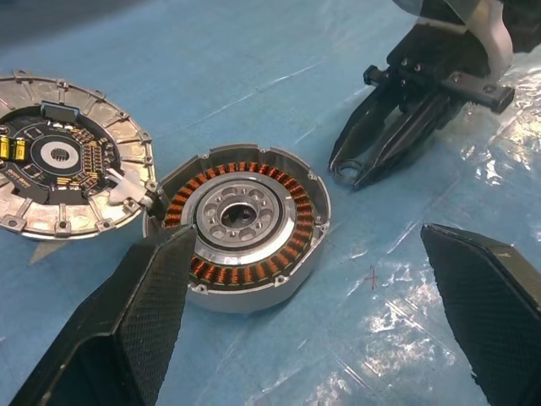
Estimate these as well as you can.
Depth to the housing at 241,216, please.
About 178 millimetres
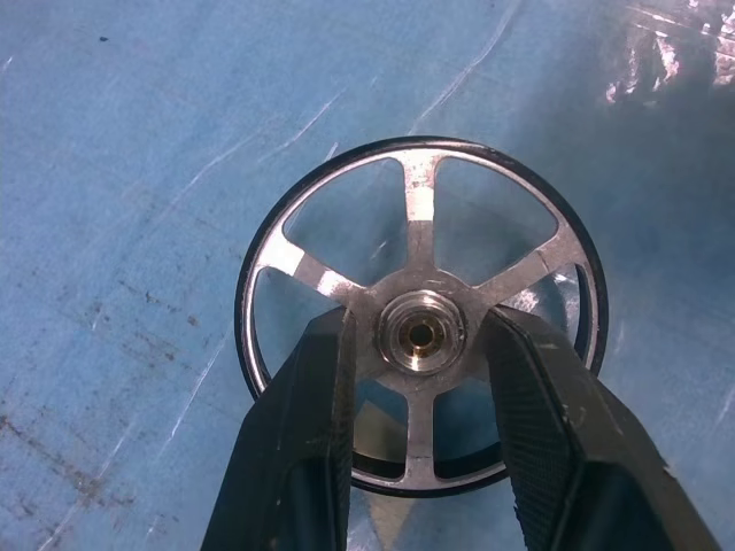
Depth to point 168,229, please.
About 145 millimetres
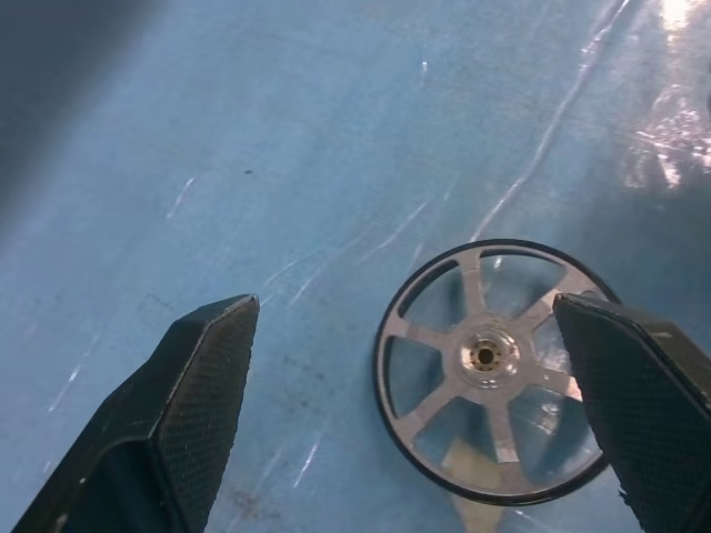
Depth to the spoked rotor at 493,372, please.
About 160 millimetres
